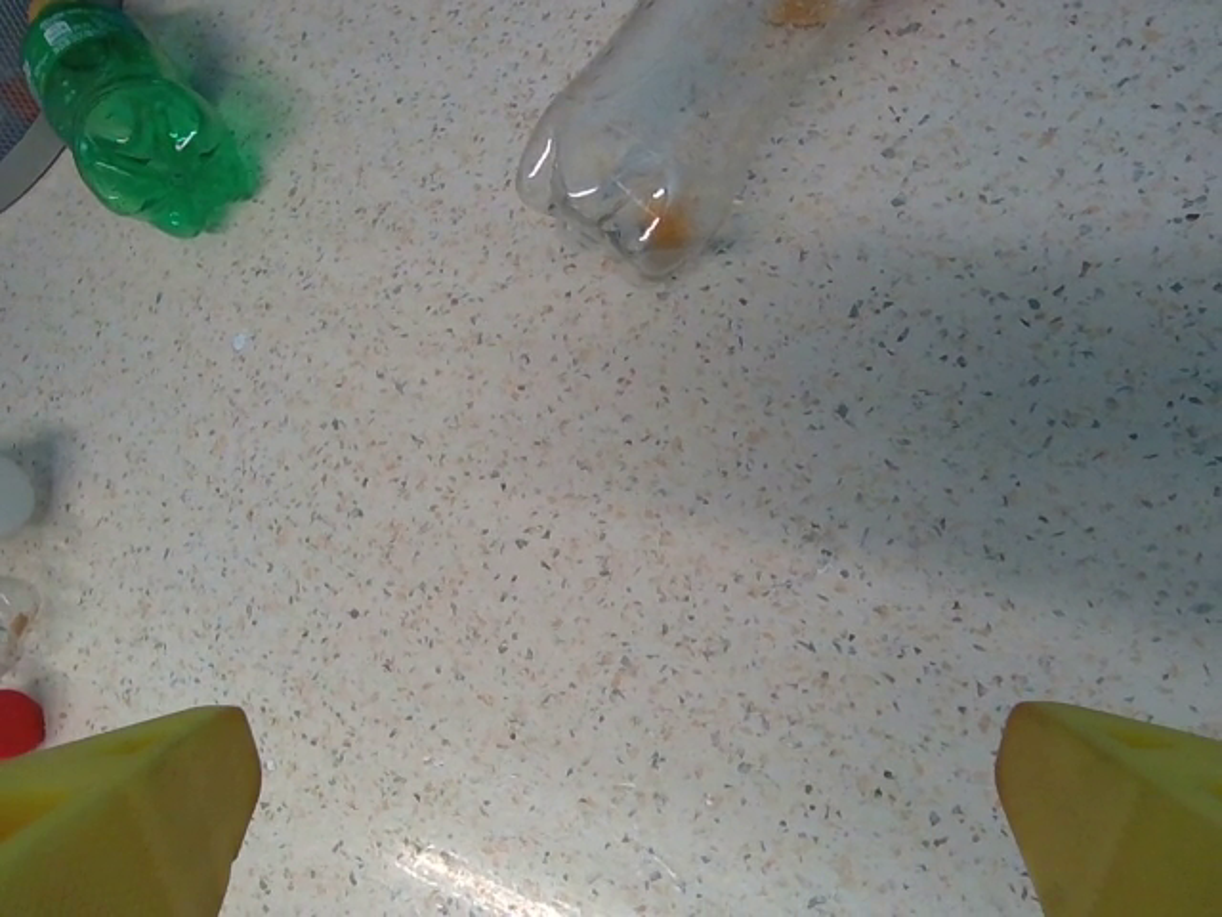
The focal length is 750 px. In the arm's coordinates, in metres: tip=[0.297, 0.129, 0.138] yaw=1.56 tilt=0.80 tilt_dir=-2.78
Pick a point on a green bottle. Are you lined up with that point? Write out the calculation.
Green bottle: at (155, 151)
Going straight down, the gripper lands at: (786, 705)
Error right in the picture ≈ -0.234 m
Error up in the picture ≈ 0.216 m
Picture right, in the arm's axes = (cos(yaw), sin(yaw)) = (cos(1.56), sin(1.56)) = (0.011, 1.000)
Picture up, in the arm's axes = (-sin(yaw), cos(yaw)) = (-1.000, 0.011)
Move = error right × picture right + error up × picture up = -0.234 × (0.011, 1.000) + 0.216 × (-1.000, 0.011) = (-0.219, -0.232) m
Goal = tip + move = (0.297, 0.129) + (-0.219, -0.232) = (0.078, -0.103) m
Length of the move = √((-0.219)² + (-0.232)²) = 0.319 m
Lined up (within 0.02 m)? 0.319 ≥ 0.02, so no
